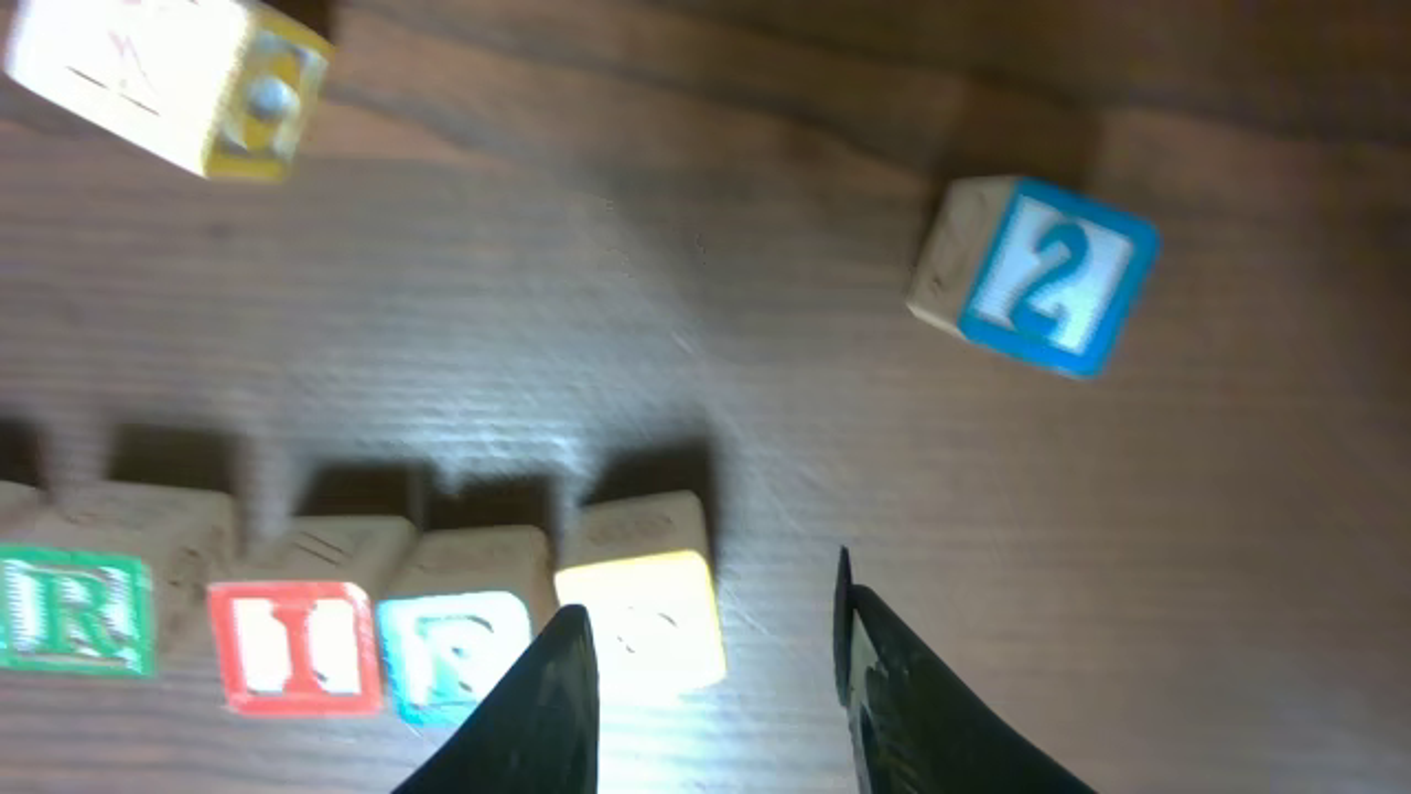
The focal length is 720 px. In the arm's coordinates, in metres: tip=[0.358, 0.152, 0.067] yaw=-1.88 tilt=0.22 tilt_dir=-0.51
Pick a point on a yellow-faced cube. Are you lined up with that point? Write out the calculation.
Yellow-faced cube: at (633, 570)
Spot straight below the gripper: (685, 475)
Error right in the image ≈ -0.011 m
Error up in the image ≈ -0.010 m
Image right, in the arm's axes = (cos(yaw), sin(yaw)) = (cos(-1.88), sin(-1.88)) = (-0.304, -0.953)
Image up, in the arm's axes = (-sin(yaw), cos(yaw)) = (0.953, -0.304)
Move = error right * image right + error up * image up = -0.011 * (-0.304, -0.953) + (-0.010) * (0.953, -0.304) = (-0.006, 0.014) m
Target = tip + move = (0.358, 0.152) + (-0.006, 0.014) = (0.352, 0.166) m
Distance to move = sqrt((-0.006)^2 + 0.014^2) = 0.015 m
Lined up (within 0.02 m)? 0.015 < 0.02, so yes
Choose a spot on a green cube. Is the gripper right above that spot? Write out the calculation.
Green cube: at (76, 594)
Spot straight below the gripper: (685, 475)
Error right in the image ≈ -0.118 m
Error up in the image ≈ -0.012 m
Image right, in the arm's axes = (cos(yaw), sin(yaw)) = (cos(-1.88), sin(-1.88)) = (-0.304, -0.953)
Image up, in the arm's axes = (-sin(yaw), cos(yaw)) = (0.953, -0.304)
Move = error right * image right + error up * image up = -0.118 * (-0.304, -0.953) + (-0.012) * (0.953, -0.304) = (0.024, 0.116) m
Target = tip + move = (0.358, 0.152) + (0.024, 0.116) = (0.382, 0.268) m
Distance to move = sqrt(0.024^2 + 0.116^2) = 0.118 m
Lined up (within 0.02 m)? 0.118 >= 0.02, so no
